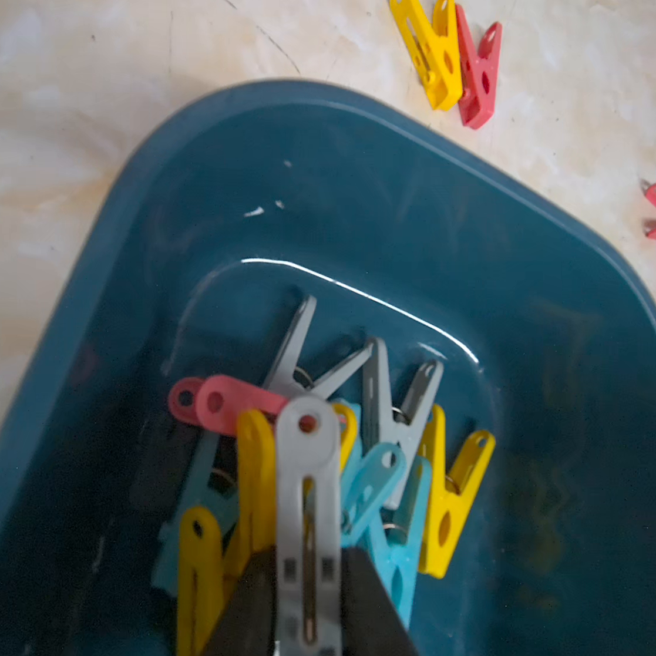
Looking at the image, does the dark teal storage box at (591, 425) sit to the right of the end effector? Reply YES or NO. YES.
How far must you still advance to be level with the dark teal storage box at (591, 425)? 0.048 meters.
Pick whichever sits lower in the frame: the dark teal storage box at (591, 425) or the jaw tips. The jaw tips.
